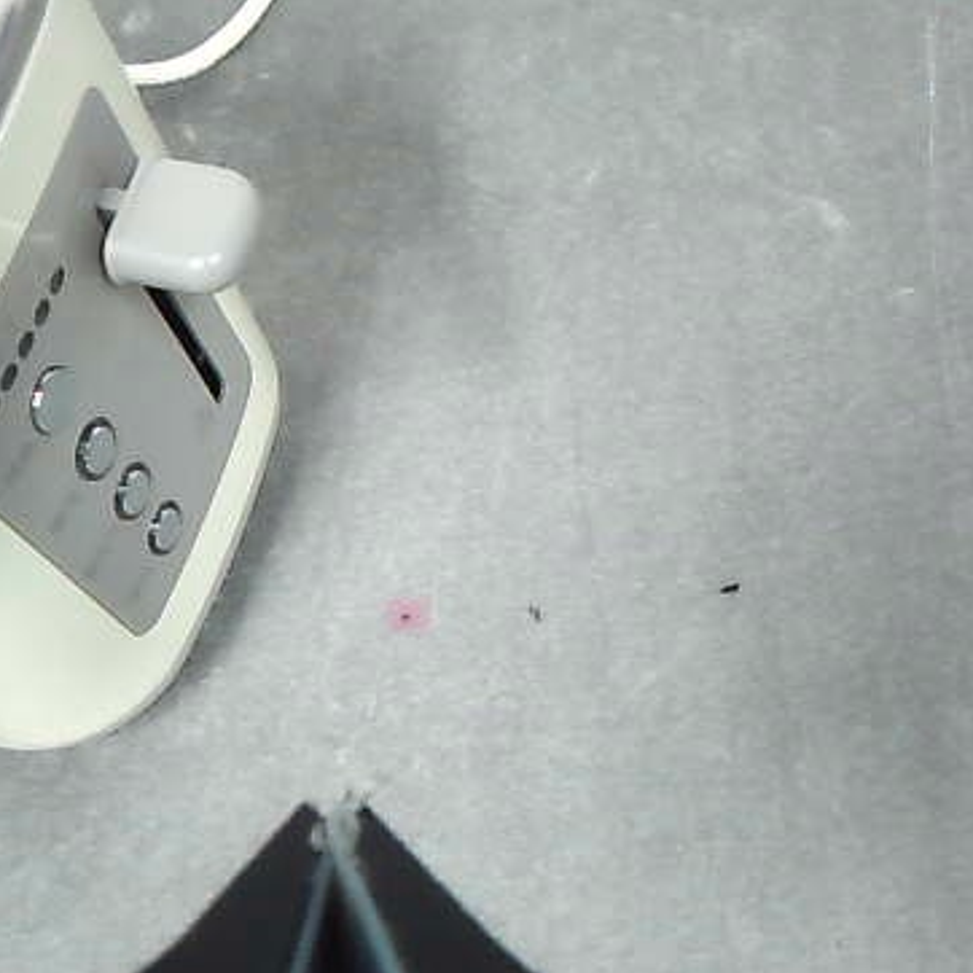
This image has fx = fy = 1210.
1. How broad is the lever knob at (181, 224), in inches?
1.1
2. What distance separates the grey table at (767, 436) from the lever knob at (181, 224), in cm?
18.4
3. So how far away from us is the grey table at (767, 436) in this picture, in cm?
34.3
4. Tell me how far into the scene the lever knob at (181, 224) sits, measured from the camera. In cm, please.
24.2
